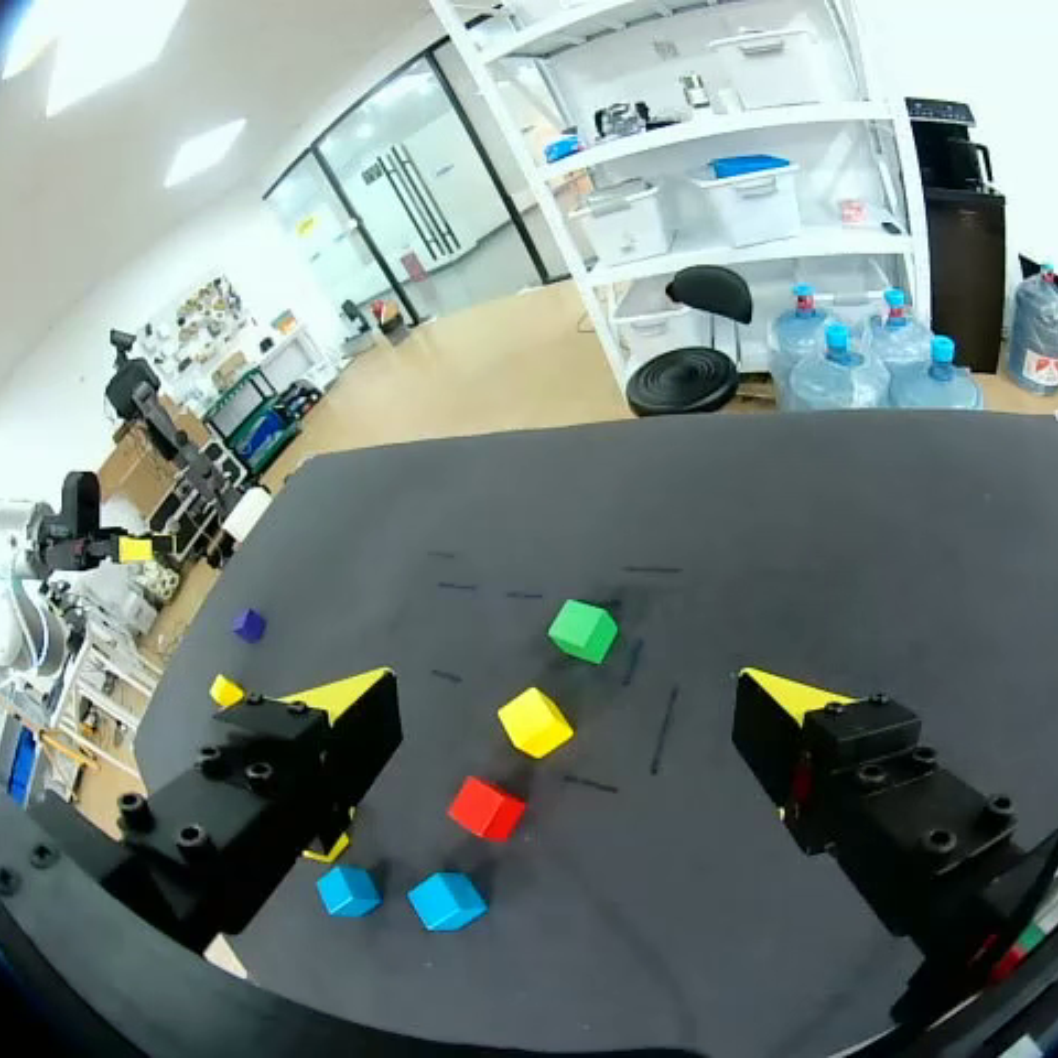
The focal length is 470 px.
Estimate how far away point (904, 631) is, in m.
0.232
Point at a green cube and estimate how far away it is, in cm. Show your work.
Position in the image: (585, 629)
Opposite edges: (557, 617), (612, 645)
Size in the image = sqrt((612 - 557)**2 + (645 - 617)**2) = 62 px
True size ~ 4.1 cm
Distance = focal length * true size / size in the image = 470 * 4.1 / 62 = 31.1 cm
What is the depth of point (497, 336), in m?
2.936
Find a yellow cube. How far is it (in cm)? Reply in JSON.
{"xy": [532, 717], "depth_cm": 26.3}
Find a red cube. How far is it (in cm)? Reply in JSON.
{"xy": [483, 805], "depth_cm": 23.2}
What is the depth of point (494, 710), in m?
0.309
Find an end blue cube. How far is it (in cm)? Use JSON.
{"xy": [247, 627], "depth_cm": 46.7}
